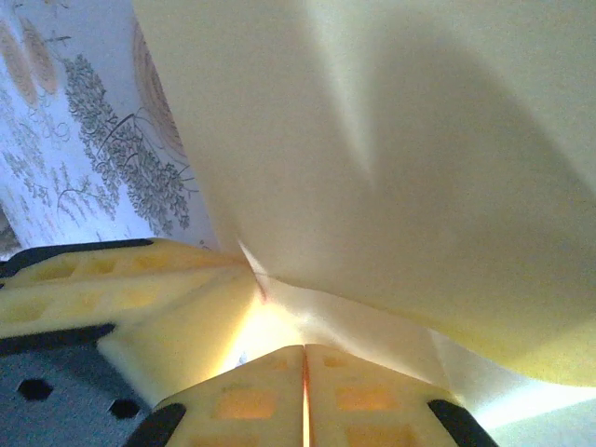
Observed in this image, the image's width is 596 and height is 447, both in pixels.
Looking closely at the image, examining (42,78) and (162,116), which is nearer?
(162,116)

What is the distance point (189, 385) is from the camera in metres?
0.082

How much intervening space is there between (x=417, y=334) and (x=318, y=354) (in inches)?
0.96

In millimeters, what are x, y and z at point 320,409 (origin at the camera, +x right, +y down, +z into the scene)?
(3, 31, 61)

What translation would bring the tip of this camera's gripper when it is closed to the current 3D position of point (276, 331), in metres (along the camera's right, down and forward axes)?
(-0.008, -0.005, 0.011)

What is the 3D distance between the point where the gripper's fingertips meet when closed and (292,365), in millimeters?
17

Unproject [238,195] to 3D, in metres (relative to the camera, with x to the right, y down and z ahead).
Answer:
(-0.016, -0.007, 0.093)

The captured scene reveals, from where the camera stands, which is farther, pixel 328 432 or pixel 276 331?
pixel 276 331

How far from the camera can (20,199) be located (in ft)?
1.114

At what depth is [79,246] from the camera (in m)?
0.110

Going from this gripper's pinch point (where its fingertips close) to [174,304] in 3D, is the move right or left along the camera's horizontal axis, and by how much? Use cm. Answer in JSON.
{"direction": "left", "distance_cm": 2.9}

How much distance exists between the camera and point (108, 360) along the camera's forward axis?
2.82 inches

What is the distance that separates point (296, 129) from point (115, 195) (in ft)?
0.386

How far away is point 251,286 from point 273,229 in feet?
0.064

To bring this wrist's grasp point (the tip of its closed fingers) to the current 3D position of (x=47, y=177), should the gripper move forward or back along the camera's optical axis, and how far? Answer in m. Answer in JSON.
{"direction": "forward", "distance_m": 0.139}

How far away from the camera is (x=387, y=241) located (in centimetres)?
6.6

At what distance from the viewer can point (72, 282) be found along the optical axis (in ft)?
0.295

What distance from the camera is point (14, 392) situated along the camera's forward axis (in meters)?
0.070

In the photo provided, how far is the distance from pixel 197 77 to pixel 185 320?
5.7cm

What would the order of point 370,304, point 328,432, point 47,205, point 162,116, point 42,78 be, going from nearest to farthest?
point 328,432, point 370,304, point 162,116, point 42,78, point 47,205

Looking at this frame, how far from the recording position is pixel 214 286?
0.089 metres

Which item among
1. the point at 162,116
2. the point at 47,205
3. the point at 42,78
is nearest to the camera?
the point at 162,116

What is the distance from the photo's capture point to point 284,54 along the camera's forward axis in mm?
66

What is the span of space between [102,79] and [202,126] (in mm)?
56

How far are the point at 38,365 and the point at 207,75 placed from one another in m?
0.069

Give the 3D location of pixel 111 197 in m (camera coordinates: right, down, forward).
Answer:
(-0.085, -0.011, 0.162)
